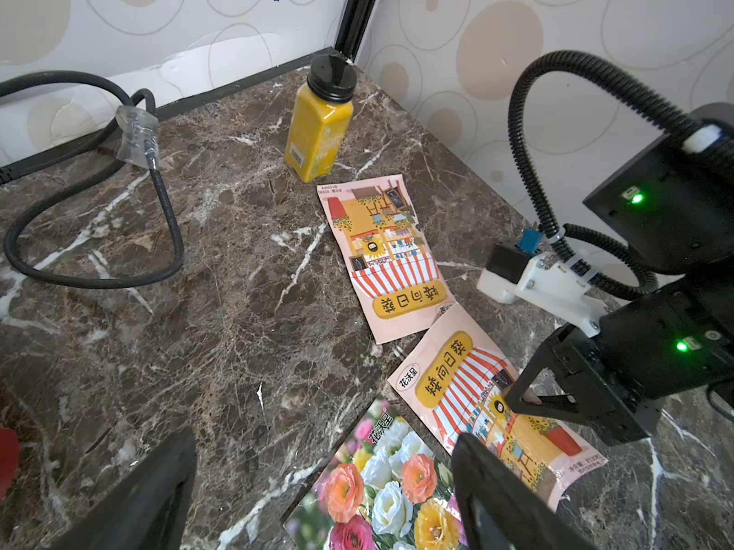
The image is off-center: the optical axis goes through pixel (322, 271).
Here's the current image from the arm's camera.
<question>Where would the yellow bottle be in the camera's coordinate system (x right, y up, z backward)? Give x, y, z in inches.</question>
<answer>0.0, 5.6, -10.8</answer>
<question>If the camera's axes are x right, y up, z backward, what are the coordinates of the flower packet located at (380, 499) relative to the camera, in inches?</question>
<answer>1.8, -6.2, -9.1</answer>
